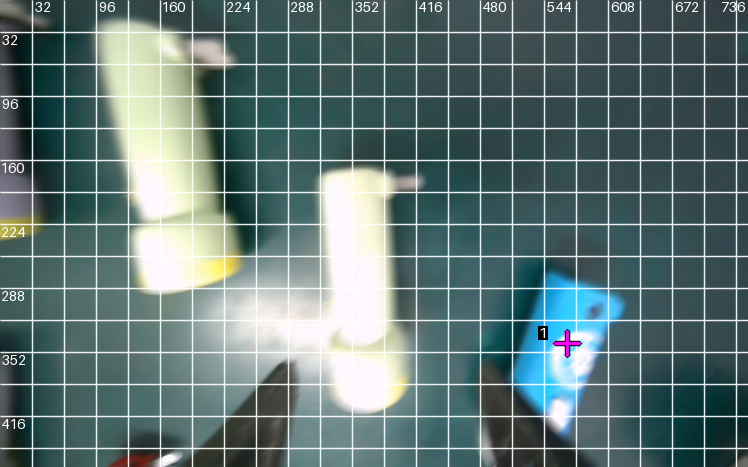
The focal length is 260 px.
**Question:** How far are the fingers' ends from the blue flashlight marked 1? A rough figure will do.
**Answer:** 12 centimeters

